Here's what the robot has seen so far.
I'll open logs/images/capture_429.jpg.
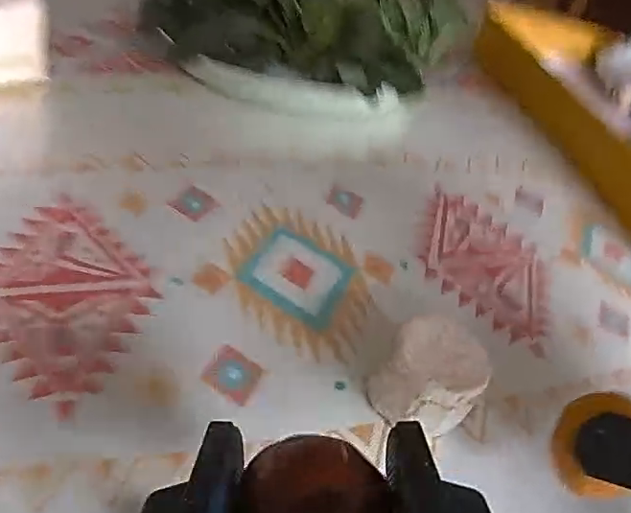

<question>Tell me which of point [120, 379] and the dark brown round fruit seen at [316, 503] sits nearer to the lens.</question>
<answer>The dark brown round fruit seen at [316, 503]</answer>
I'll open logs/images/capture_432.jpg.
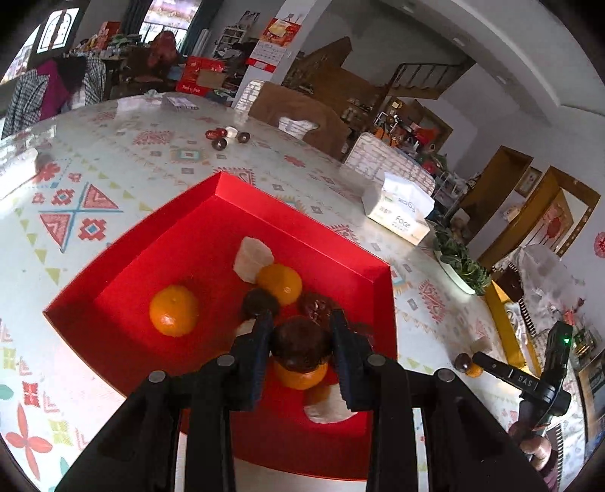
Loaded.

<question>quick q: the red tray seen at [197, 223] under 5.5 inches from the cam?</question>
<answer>No</answer>
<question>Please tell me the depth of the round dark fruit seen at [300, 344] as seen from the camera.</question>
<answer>3.9 inches</answer>
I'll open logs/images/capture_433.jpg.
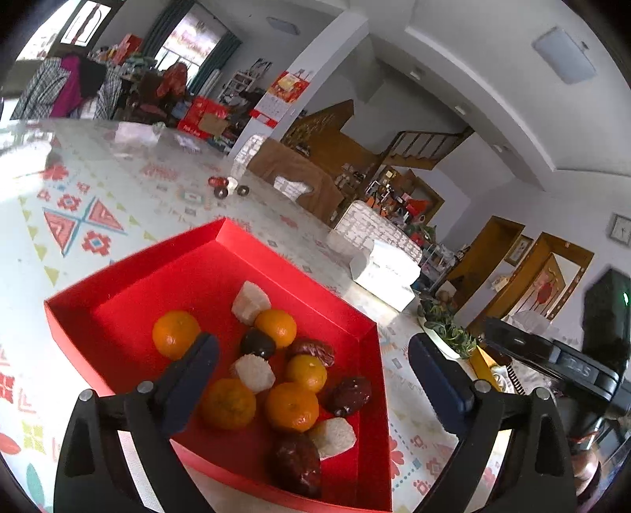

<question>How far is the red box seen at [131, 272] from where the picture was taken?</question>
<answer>5.6 inches</answer>
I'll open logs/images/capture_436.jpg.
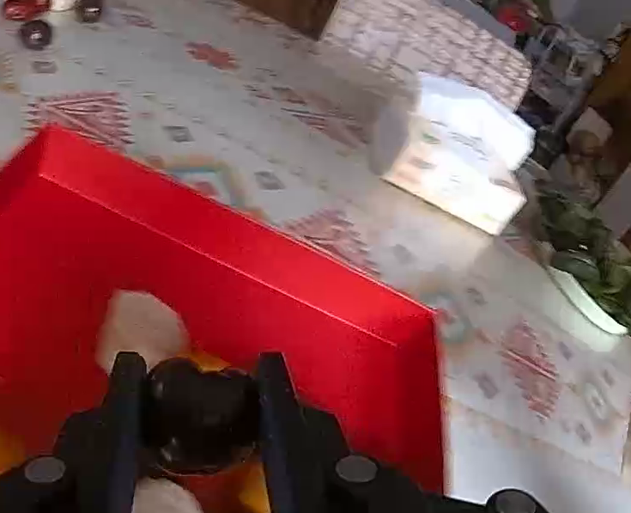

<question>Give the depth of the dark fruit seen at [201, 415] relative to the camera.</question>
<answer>3.9 inches</answer>
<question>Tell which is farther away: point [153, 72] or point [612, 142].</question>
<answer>Point [612, 142]</answer>
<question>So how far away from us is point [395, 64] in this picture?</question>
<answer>35.4 inches</answer>
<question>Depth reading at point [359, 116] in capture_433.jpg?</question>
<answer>163.9 inches</answer>
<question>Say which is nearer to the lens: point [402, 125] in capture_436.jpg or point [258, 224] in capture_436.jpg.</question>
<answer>Point [258, 224] in capture_436.jpg</answer>
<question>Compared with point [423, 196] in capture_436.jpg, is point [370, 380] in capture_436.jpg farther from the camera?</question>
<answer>No</answer>
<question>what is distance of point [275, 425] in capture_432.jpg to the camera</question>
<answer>4.7 inches</answer>
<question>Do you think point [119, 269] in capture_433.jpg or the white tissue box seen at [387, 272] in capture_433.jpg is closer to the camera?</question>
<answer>Point [119, 269] in capture_433.jpg</answer>
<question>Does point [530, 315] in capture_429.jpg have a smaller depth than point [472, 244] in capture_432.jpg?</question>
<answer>Yes</answer>
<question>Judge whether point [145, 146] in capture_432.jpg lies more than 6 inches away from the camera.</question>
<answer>Yes</answer>
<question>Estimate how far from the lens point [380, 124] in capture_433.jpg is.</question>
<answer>163.5 inches</answer>
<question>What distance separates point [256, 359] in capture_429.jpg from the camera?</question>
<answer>8.0 inches</answer>
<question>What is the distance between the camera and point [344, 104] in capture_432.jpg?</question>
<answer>124.7 inches</answer>
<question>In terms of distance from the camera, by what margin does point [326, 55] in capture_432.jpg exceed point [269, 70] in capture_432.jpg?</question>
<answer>41.2 inches</answer>
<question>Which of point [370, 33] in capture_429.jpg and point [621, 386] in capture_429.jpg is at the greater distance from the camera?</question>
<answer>Point [370, 33] in capture_429.jpg</answer>
